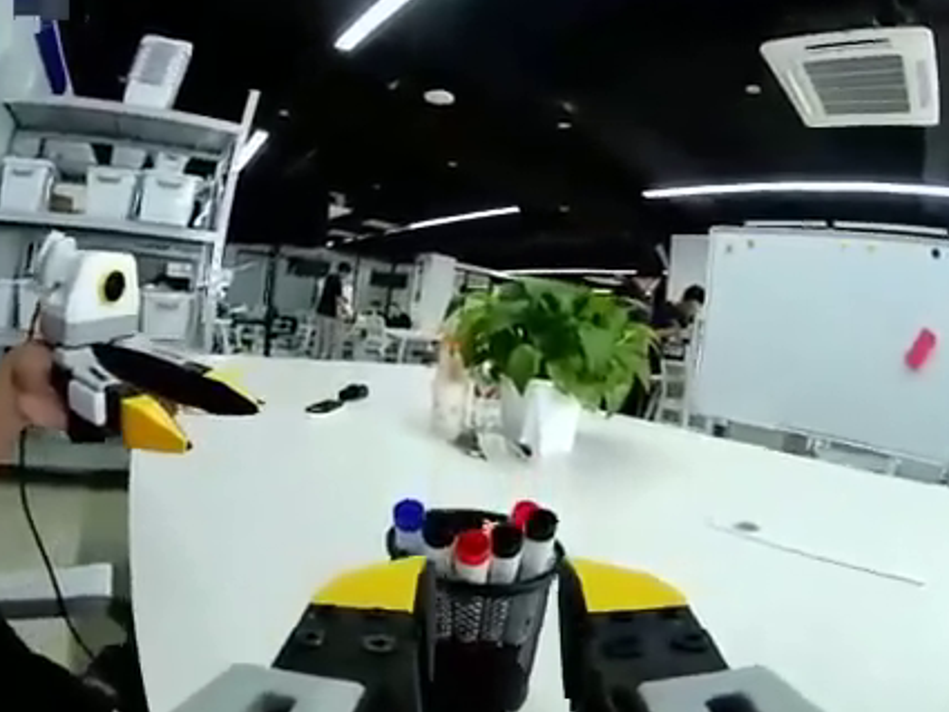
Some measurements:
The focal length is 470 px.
How long is the plant please? (Unit: cm)
Answer: 36.3 centimetres
Which is nearer to the camera, would you say: the pen holder or the plant?
Answer: The pen holder
